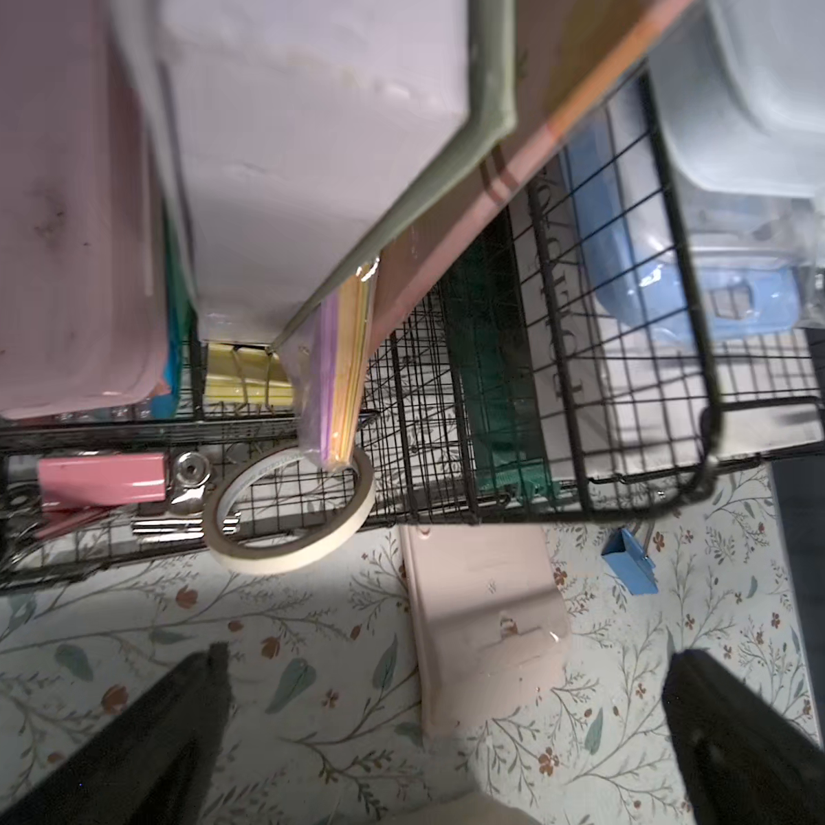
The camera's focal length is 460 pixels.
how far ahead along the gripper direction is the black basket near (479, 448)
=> Roughly 5.6 inches ahead of the tips.
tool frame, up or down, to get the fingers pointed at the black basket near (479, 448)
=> Move the gripper down.
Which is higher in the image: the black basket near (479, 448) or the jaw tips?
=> The black basket near (479, 448) is higher in the image.
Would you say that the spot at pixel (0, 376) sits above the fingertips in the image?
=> Yes.
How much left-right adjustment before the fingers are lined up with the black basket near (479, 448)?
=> Just about 0.8 inches right.
